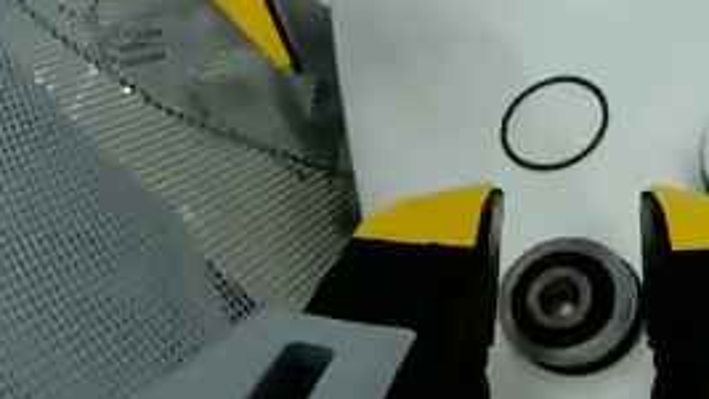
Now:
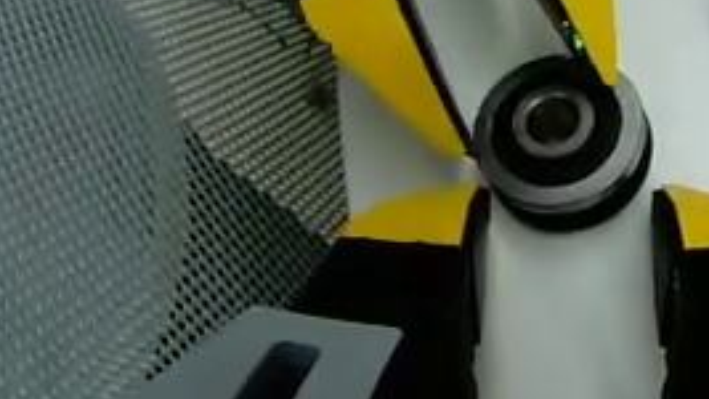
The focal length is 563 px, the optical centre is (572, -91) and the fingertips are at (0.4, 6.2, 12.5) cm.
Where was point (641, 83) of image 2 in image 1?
[629, 246]
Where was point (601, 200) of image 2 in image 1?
[603, 351]
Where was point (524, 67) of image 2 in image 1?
[532, 251]
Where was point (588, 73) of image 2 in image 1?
[583, 255]
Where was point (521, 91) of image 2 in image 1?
[532, 272]
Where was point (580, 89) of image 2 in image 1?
[580, 270]
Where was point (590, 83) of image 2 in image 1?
[589, 266]
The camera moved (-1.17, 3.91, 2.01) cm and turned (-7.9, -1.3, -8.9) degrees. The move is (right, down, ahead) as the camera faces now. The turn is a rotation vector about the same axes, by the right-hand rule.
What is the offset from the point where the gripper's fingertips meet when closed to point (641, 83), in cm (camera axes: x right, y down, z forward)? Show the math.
In image 1: (629, 246)
Lens distortion: too large to triangulate
Depth ≈ 14.9 cm
Right of the camera ≈ 1.9 cm
Down from the camera ≈ 4.8 cm
From the fingertips = (right, down, depth) − fingertips = (1.9, 4.8, 14.9) − (0.4, 6.2, 12.5) = (1.5, -1.4, 2.4) cm
Would the fingertips close on that exact spot? no
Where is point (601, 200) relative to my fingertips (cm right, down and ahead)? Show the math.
In image 1: (603, 351)
Lens distortion: too large to triangulate
Depth ≈ 11.5 cm
Right of the camera ≈ 0.7 cm
Down from the camera ≈ 6.5 cm
From the fingertips = (right, down, depth) − fingertips = (0.7, 6.5, 11.5) − (0.4, 6.2, 12.5) = (0.3, 0.3, -1.0) cm
Would the fingertips close on that exact spot? yes
